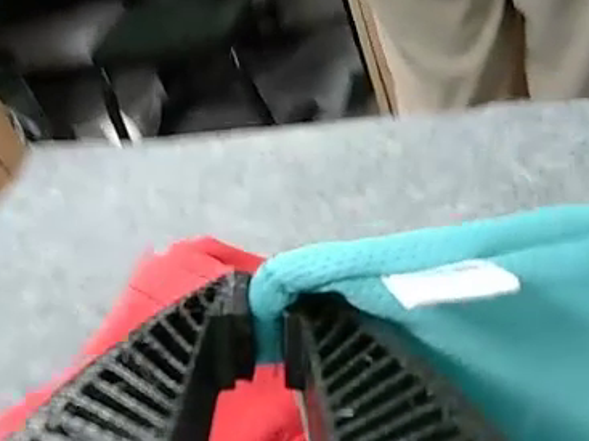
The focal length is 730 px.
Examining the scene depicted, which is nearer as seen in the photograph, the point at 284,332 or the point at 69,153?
the point at 284,332

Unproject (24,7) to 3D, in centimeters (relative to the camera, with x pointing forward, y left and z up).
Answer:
(218.1, 82.0, 64.8)

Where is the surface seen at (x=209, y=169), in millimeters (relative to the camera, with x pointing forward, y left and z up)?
(525, 61, 37)

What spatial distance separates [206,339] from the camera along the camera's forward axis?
11.4 cm

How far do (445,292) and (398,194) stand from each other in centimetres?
29.2

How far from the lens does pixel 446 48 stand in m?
0.691

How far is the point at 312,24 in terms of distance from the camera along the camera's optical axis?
81.56 inches

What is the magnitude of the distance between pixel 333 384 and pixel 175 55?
158.5 centimetres

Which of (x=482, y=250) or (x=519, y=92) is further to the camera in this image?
(x=519, y=92)

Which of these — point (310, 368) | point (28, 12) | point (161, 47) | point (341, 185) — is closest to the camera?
point (310, 368)

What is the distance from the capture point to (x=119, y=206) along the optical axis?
0.542m

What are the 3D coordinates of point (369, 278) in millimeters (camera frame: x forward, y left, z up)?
(125, -13, -10)

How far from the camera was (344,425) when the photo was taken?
9.5cm

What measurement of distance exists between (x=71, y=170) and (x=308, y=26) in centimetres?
155.7

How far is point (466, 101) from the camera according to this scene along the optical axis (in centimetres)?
72.1

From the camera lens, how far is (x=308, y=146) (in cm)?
49.0

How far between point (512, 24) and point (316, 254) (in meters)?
0.640

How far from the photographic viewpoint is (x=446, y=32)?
680 mm

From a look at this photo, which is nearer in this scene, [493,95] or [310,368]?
[310,368]

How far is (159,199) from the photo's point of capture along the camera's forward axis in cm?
52.3

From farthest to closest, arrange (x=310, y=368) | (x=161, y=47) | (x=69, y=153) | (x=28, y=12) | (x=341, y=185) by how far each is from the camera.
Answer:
(x=28, y=12)
(x=161, y=47)
(x=69, y=153)
(x=341, y=185)
(x=310, y=368)

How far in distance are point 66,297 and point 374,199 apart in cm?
21.3
